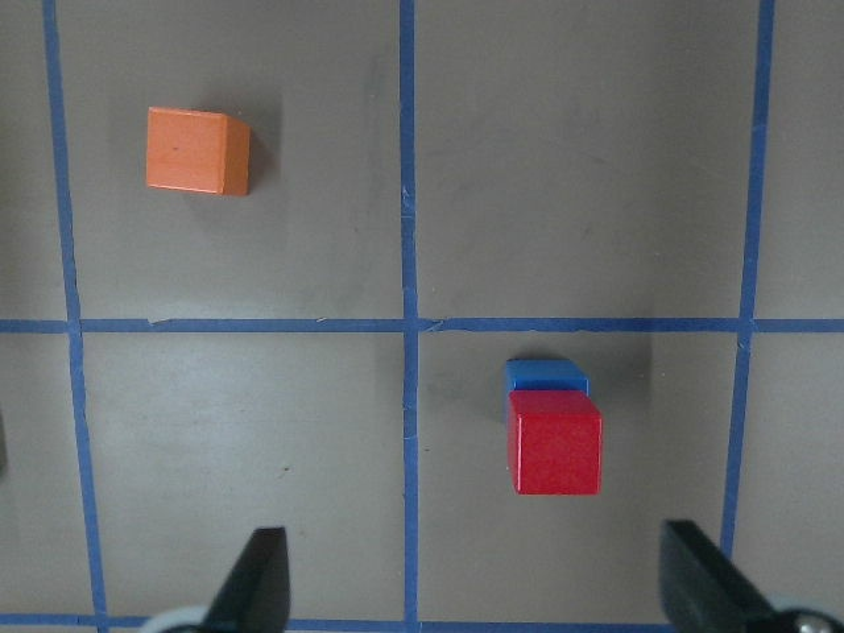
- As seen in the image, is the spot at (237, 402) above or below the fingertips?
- Above.
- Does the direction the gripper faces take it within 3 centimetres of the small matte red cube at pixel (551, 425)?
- No.
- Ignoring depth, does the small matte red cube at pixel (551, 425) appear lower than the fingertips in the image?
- No.
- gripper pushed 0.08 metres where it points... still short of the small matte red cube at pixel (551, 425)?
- Yes.
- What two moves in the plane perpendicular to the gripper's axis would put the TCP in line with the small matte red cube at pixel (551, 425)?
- 6.0 centimetres right, 2.6 centimetres down.
